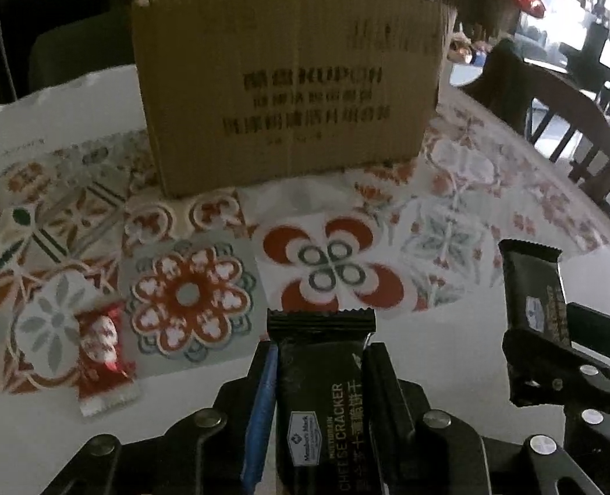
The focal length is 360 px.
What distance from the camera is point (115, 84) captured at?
18.44 inches

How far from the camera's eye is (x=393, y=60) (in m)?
0.233

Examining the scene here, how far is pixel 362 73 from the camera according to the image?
0.236 metres

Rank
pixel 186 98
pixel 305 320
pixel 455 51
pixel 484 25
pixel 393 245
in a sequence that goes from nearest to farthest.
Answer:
pixel 305 320 → pixel 186 98 → pixel 393 245 → pixel 455 51 → pixel 484 25

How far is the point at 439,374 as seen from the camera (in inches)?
6.92

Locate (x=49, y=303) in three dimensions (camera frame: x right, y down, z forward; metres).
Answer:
(-0.170, 0.035, 0.192)

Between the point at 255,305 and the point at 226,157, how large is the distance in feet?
0.377

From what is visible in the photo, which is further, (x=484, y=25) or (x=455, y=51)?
(x=484, y=25)

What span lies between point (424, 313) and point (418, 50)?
0.629 feet

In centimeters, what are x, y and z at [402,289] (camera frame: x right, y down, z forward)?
(6.1, 2.6, 21.6)

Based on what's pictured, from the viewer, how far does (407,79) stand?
0.249 meters

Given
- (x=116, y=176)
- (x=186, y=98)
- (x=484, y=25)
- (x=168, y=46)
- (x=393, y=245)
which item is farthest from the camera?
(x=484, y=25)

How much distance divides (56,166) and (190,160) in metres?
0.191

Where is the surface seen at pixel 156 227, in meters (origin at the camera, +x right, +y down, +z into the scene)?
(-0.107, -0.015, 0.244)

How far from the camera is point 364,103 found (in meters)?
0.256

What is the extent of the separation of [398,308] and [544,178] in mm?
273

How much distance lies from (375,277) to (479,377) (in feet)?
0.293

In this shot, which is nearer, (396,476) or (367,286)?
(396,476)

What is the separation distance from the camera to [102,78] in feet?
1.622

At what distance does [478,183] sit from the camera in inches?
12.12

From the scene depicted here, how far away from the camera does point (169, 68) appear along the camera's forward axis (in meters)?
0.189

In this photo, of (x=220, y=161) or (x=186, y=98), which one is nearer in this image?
(x=186, y=98)

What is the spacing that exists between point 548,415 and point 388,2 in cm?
28.1
